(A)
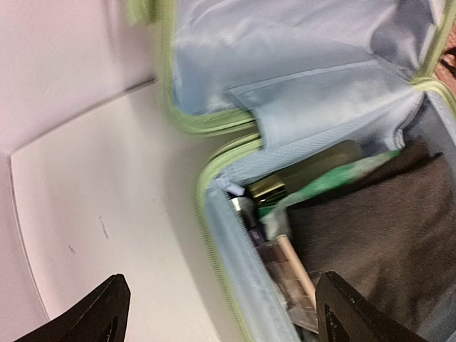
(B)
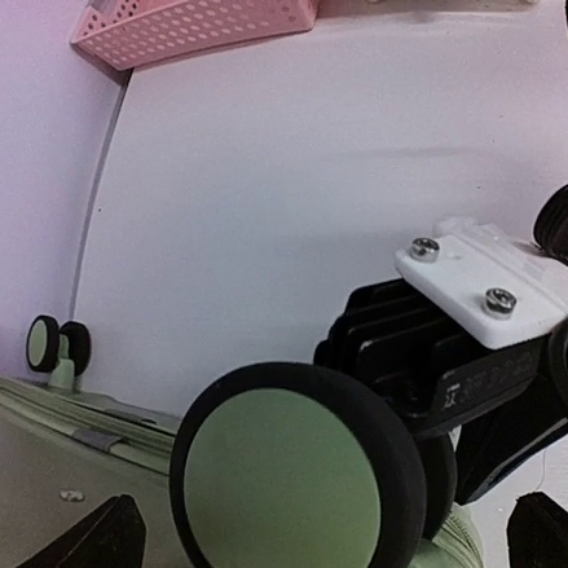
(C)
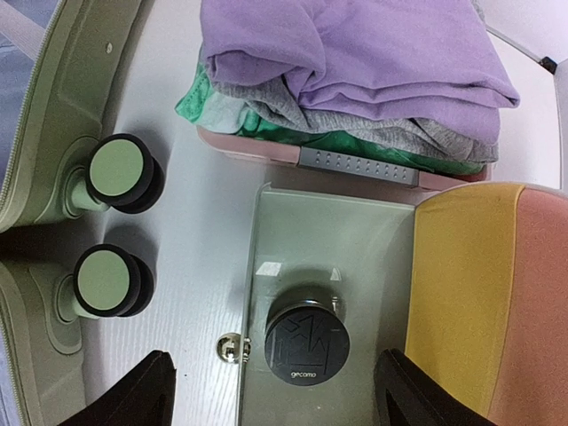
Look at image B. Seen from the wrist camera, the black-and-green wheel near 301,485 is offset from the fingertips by 0.2 in to the left.
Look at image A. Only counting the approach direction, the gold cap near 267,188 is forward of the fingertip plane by 7.3 in.
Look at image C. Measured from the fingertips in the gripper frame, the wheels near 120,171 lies 4.5 in to the left, 1.0 in up and 5.4 in forward.
